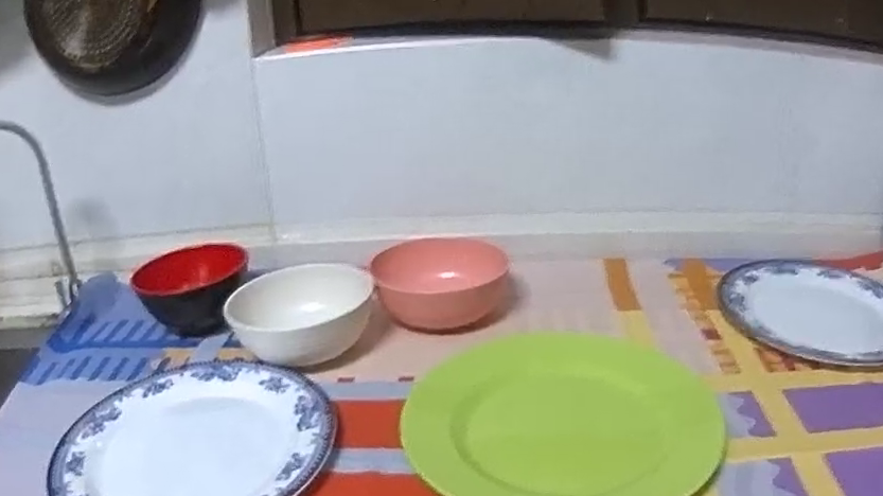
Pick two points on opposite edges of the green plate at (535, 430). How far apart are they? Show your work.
Actual span ~ 21.9 cm
Opposite edges: (401, 433), (726, 433)
Apparent span = 726 - 401 = 325 px
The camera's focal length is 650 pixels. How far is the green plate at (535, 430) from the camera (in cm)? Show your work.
Distance from the camera = focal length * actual span / apparent span = 650 * 21.9 / 325 = 43.8 cm
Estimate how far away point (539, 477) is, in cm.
40.5
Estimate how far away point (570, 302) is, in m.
0.626
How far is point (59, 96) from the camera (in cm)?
62.1
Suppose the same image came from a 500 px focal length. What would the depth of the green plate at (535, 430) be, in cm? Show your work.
Distance from the camera = focal length * actual span / apparent span = 500 * 21.9 / 325 = 33.7 cm
